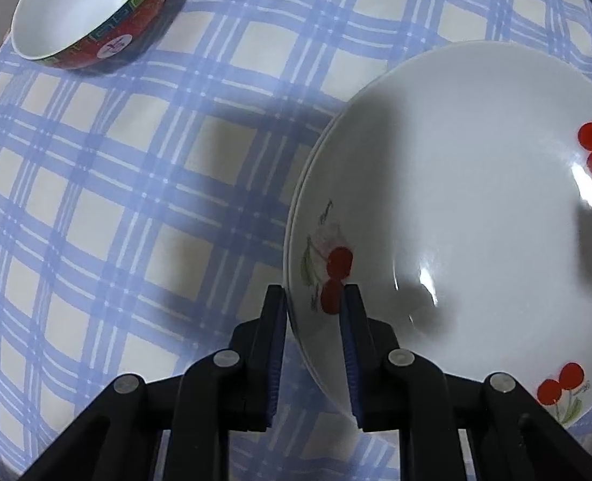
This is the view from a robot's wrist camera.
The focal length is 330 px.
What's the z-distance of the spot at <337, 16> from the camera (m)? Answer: 0.148 metres
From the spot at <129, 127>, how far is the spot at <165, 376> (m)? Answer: 0.127 metres
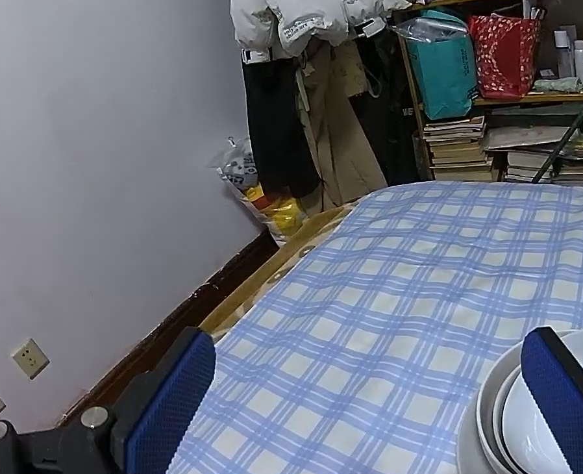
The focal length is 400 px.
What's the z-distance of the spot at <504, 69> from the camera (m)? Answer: 0.948 metres
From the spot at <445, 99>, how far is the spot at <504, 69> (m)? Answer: 0.199 metres
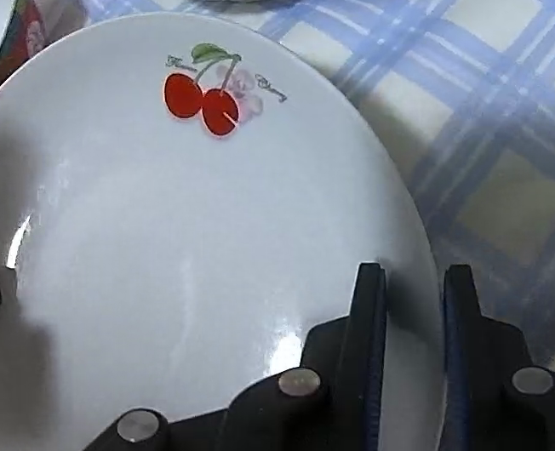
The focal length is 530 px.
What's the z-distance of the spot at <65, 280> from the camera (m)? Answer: 0.181 metres
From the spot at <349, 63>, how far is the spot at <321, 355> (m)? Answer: 0.130 metres
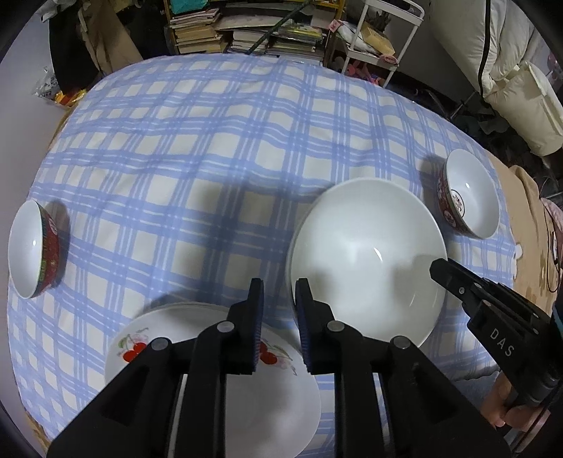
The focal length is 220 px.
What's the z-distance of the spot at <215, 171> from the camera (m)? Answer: 0.193 metres
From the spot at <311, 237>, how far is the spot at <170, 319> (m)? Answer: 0.122 metres
